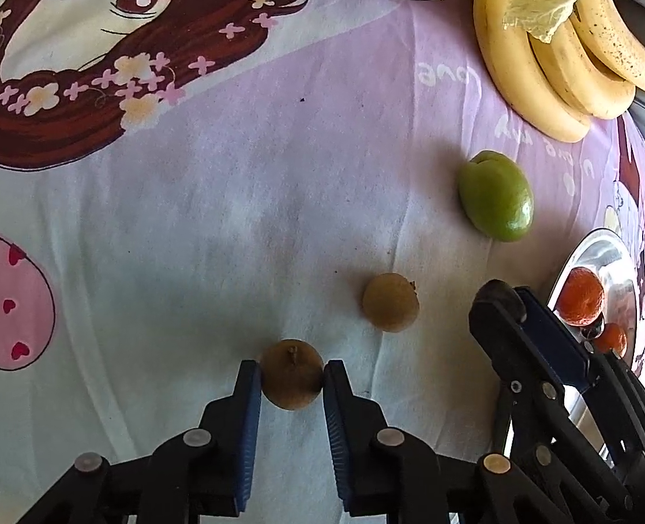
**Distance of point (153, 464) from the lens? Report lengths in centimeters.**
6 cm

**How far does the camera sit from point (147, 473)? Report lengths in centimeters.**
6 cm

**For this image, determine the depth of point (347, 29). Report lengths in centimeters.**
15 cm

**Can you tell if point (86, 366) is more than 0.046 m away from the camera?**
Yep

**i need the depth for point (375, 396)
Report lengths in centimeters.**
16 cm

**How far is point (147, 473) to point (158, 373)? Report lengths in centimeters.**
7 cm

